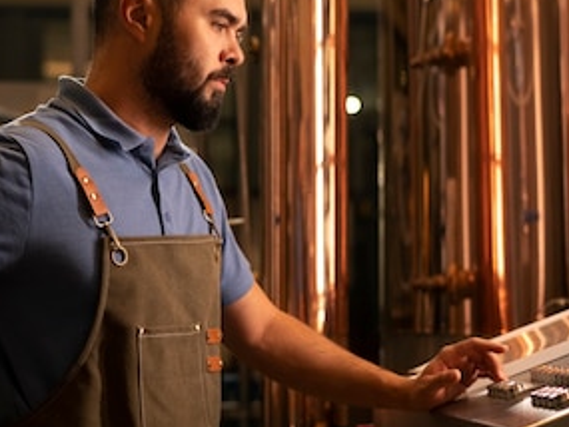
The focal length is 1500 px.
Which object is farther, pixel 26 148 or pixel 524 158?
pixel 524 158

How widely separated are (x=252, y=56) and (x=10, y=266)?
1.28 metres

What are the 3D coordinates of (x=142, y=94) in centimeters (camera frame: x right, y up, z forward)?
(-19, 16, 207)

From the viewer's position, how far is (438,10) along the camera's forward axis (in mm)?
2613

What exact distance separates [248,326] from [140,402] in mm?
384

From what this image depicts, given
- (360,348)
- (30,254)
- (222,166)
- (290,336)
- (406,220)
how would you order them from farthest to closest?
(222,166), (360,348), (406,220), (290,336), (30,254)

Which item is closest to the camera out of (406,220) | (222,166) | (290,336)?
(290,336)

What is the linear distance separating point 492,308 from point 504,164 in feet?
0.78

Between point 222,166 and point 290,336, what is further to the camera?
point 222,166

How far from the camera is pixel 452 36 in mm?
2551

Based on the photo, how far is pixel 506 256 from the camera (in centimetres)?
244

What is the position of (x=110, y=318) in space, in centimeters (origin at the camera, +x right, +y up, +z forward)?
(-22, -13, 191)

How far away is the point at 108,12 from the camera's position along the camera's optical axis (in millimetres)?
2134

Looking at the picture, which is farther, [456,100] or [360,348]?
[360,348]

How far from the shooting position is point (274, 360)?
2.26 m

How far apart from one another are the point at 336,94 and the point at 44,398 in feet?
3.47

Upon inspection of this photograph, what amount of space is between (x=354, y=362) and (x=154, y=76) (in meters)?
0.50

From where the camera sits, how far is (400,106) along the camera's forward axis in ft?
9.19

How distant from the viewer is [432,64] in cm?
261

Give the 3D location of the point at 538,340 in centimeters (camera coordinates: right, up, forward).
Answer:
(36, -18, 209)

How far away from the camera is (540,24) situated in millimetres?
2362

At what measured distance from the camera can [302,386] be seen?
2245mm

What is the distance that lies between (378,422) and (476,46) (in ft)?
2.18
